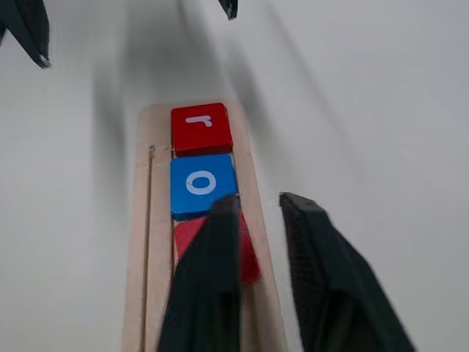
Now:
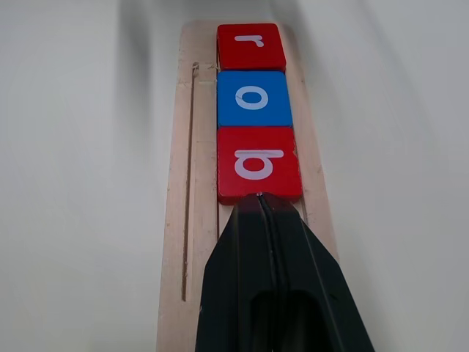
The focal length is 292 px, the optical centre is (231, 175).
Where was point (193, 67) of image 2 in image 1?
[150, 150]
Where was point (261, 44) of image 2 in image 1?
[210, 124]
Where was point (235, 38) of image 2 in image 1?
[186, 120]
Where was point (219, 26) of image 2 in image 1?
[172, 110]
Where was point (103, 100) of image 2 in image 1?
[71, 185]
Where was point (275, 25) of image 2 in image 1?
[222, 104]
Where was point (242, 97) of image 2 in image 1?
[191, 179]
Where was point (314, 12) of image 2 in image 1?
[262, 83]
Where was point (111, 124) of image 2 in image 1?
[77, 208]
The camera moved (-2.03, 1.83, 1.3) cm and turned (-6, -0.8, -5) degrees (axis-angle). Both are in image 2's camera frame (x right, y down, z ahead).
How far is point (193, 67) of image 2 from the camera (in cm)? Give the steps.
Same point in image 1: (150, 150)
Lens distortion: small
With the camera's turn undone = (150, 150) rotated by (6, 0.8, 5) degrees = (157, 112)
Parallax in y = 112 − 67 = 45 px
Pixels from centre = 112 − 175 = -63 px
Depth = (focal length × move down − pixels from centre × move ahead) / parallax = (292 × 1.83 − (-63) × 1.3) / 45 = (534.36 − (-81.9)) / 45 = 616.26 / 45 = 13.7 cm
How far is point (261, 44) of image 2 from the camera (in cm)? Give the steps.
Same point in image 1: (210, 124)
Lens distortion: small
With the camera's turn undone = (210, 124) rotated by (6, 0.8, 5) degrees = (220, 90)
Parallax in y = 90 − 44 = 46 px
Pixels from centre = 90 − 175 = -85 px
Depth = (focal length × move down − pixels from centre × move ahead) / parallax = (292 × 1.83 − (-85) × 1.3) / 46 = (534.36 − (-110.5)) / 46 = 644.86 / 46 = 14.0 cm
